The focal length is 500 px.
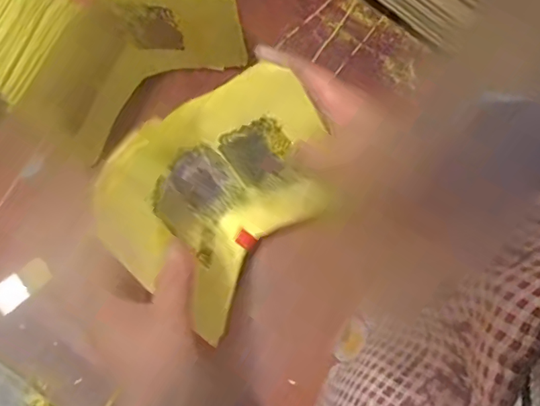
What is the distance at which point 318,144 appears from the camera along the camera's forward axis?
361mm

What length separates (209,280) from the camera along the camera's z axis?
365 millimetres

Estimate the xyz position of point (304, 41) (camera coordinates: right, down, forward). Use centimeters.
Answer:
(3.4, -15.9, 48.7)

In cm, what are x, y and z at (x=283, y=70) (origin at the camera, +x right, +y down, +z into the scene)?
(0.9, -8.9, 33.5)

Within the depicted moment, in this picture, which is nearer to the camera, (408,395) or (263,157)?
(408,395)

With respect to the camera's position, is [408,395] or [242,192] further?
[242,192]

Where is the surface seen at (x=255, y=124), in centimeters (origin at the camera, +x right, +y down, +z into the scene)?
(-1.0, -5.6, 35.6)

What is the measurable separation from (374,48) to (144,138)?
0.847 feet

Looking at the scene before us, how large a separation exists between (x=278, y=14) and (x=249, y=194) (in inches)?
8.23

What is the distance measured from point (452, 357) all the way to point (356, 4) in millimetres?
380

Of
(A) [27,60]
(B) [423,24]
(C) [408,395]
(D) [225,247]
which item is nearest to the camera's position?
(C) [408,395]

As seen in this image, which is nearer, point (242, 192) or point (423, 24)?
point (242, 192)

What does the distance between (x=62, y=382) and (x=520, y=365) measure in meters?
0.372

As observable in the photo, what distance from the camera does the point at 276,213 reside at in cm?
41.6

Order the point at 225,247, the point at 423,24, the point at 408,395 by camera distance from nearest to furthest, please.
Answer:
1. the point at 408,395
2. the point at 225,247
3. the point at 423,24

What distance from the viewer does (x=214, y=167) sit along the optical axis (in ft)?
1.273

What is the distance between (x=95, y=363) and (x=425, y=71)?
401 millimetres

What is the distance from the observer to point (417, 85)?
1.563 ft

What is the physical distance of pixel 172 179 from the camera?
372mm

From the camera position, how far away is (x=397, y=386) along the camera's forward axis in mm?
234

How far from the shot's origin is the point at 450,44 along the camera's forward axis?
1.509ft

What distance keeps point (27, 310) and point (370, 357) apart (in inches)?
12.08

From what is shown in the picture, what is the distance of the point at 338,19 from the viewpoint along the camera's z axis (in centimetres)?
49.5
